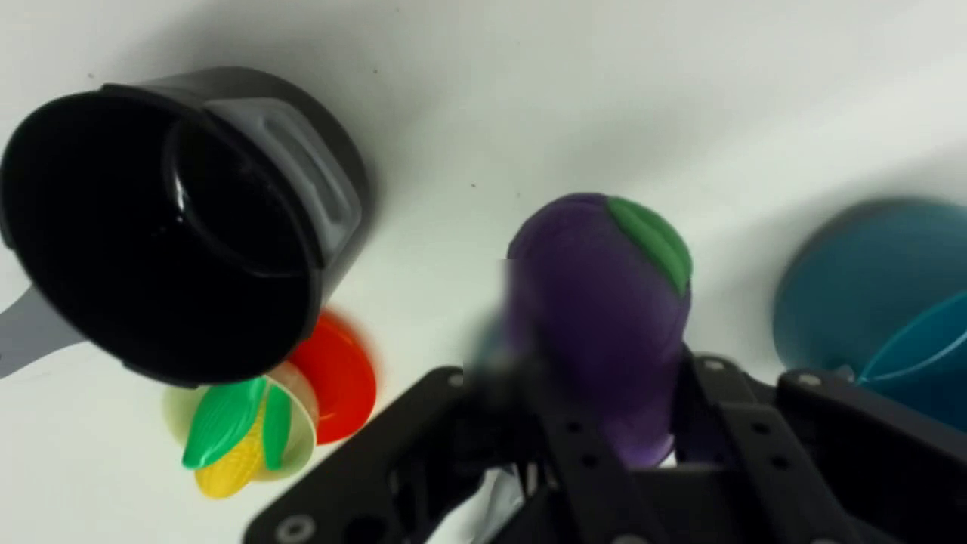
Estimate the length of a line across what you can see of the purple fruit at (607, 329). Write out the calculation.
True size ≈ 4.7 cm
Edge pixels: (502, 316), (682, 339)
Size in pixels = √((682 − 502)² + (339 − 316)²) = 181 px
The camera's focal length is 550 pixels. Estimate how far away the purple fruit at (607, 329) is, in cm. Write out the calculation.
Depth = focal length × true size ÷ size in pixels = 550 × 4.7 ÷ 181 = 14.3 cm
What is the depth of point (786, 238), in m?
0.269
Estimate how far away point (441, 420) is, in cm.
10.7
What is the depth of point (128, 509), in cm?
39.5
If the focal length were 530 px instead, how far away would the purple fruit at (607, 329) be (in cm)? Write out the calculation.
Depth = focal length × true size ÷ size in pixels = 530 × 4.7 ÷ 181 = 13.8 cm
